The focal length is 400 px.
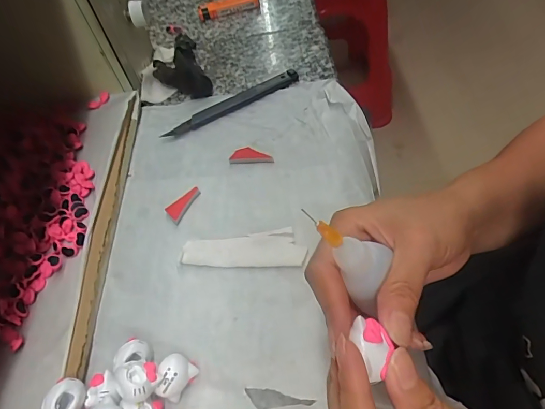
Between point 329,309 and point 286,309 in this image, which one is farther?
point 286,309

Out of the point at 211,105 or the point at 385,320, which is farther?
the point at 211,105

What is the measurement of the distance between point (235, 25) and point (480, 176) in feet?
1.194

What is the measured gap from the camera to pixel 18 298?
277mm

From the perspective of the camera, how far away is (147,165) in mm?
370

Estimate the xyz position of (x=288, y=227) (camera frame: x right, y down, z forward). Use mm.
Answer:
(12, 18, 305)

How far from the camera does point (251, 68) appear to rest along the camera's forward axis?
44.2cm

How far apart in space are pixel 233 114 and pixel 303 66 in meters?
0.100

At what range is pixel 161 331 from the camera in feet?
0.885

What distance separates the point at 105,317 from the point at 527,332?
0.889 feet

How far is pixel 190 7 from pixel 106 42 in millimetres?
223

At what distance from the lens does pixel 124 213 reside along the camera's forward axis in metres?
0.338

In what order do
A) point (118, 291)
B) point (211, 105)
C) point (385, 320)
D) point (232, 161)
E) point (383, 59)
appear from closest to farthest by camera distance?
point (385, 320), point (118, 291), point (232, 161), point (211, 105), point (383, 59)

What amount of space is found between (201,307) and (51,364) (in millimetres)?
98

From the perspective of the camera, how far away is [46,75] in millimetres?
378

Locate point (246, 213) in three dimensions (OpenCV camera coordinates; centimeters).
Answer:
(-2.1, 0.7, 32.2)

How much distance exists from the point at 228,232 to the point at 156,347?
9.7 centimetres

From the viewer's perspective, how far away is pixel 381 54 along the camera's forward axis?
4.401ft

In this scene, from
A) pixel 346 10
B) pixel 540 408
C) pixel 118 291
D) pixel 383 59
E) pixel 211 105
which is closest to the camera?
pixel 540 408

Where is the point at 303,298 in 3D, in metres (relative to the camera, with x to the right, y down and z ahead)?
(0.021, 0.063, 0.270)

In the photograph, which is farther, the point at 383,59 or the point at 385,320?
the point at 383,59

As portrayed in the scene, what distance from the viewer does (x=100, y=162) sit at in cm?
35.0

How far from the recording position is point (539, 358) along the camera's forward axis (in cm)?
22.9
